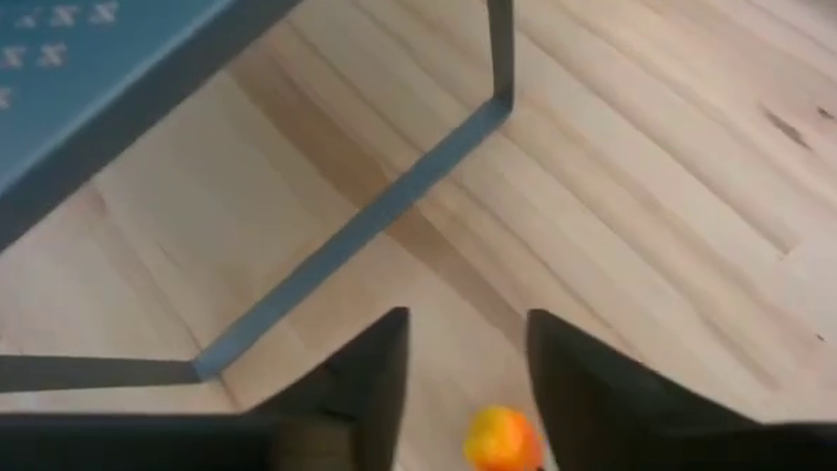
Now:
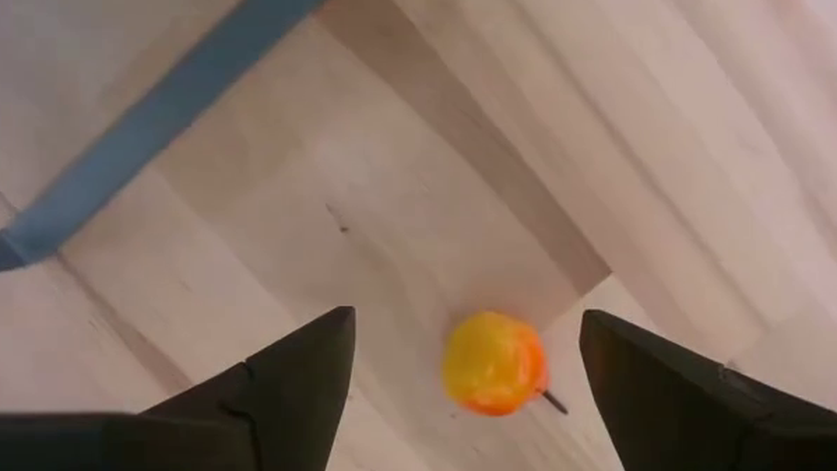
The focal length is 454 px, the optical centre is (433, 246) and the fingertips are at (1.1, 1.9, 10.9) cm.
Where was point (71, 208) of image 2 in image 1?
[234, 346]
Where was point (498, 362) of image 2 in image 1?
[497, 434]
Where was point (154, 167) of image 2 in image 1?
[285, 320]
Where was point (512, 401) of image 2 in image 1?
[508, 464]
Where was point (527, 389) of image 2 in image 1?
[521, 457]
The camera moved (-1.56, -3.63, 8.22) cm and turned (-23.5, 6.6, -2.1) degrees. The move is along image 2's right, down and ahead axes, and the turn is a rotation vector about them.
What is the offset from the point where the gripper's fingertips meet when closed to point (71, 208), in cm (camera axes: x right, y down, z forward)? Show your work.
In image 1: (234, 346)
Lens distortion: small
Without the rotation = (234, 346) rotated by (23.5, -6.6, 2.1) degrees = (168, 148)
Disparity in x = 168 - 71 = 97 px
Pixels from centre = 168 - 433 = -265 px
Depth = (focal length · move right - pixels from centre · move ahead) / disparity = (454 · (-1.56) - (-265) · 8.22) / 97 = (-708.24 - (-2178.3)) / 97 = 1470.06 / 97 = 15.2 cm
Right of the camera ≈ -12.3 cm
Down from the camera ≈ -1.3 cm
From the fingertips = (right, down, depth) - fingertips = (-12.3, -1.3, 15.2) - (1.1, 1.9, 10.9) = (-13.4, -3.2, 4.3) cm
Between the fingers? no
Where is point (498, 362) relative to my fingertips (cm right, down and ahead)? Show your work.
In image 1: (497, 434)
Lens distortion: small
Without the rotation = (497, 434) rotated by (23.5, -6.6, 2.1) degrees = (438, 238)
Disparity in y = 238 - 362 = -124 px
Pixels from centre = 238 - 246 = -8 px
Depth = (focal length · move down - pixels from centre · move ahead) / disparity = (454 · (-3.63) - (-8) · 8.22) / (-124) = (-1648.02 - (-65.76)) / (-124) = -1582.26 / (-124) = 12.8 cm
Right of the camera = (x - centre x) · depth / focal length = (498 - 433) · 12.8 / 454 = 1.8 cm
Down from the camera = (y - centre y) · depth / focal length = (362 - 246) · 12.8 / 454 = 3.3 cm
From the fingertips = (right, down, depth) - fingertips = (1.8, 3.3, 12.8) - (1.1, 1.9, 10.9) = (0.7, 1.4, 1.9) cm
Between the fingers? no
